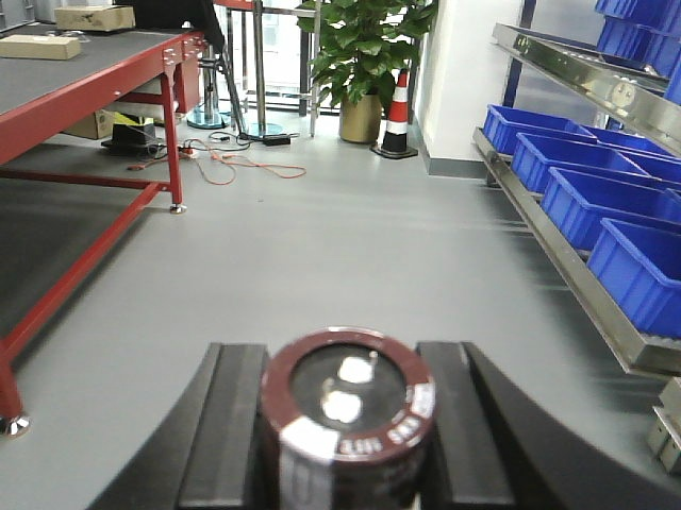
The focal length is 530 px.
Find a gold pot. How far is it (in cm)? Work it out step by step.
Position in the image: (363, 119)
Endpoints: (357, 142), (362, 97)
Size in the image = sqrt((362 - 357)**2 + (142 - 97)**2) = 45 px
Physical size ~ 28.7 cm
Distance from the camera = focal length * physical size / size in the image = 530 * 28.7 / 45 = 338.0 cm
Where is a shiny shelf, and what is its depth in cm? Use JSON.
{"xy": [574, 69], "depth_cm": 178.9}
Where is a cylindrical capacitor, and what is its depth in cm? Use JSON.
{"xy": [346, 409], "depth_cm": 9.0}
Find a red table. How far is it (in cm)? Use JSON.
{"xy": [96, 102], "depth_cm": 165.2}
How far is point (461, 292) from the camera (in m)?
2.039
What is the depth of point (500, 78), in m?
2.754
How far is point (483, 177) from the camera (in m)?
3.011
